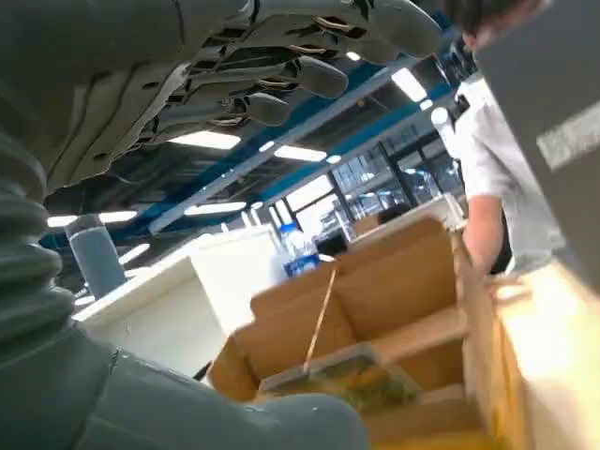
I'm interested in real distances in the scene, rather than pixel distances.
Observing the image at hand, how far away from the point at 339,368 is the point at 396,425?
40 millimetres

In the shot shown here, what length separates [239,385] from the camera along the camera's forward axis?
34.5 centimetres

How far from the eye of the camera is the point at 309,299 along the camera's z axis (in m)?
0.339

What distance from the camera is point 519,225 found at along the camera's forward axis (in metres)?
0.961

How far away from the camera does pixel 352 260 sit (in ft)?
1.110

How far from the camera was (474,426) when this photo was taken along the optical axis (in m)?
0.160

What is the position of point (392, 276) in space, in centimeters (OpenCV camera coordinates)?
(7.4, 4.1, 31.5)

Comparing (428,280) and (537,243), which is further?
(537,243)

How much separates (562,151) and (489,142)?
659 millimetres

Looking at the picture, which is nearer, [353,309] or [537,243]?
[353,309]

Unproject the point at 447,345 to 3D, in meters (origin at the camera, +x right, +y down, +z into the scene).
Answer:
(0.073, 0.060, 0.192)

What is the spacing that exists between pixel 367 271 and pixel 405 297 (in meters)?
0.037

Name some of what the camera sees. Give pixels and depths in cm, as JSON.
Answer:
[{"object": "greenish card", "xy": [350, 376], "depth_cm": 16.9}]

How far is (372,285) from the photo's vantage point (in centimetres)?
32.2

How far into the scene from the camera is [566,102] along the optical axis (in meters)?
0.331

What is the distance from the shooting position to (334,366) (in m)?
0.167

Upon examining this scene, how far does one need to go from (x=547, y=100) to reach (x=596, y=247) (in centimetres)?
14.3
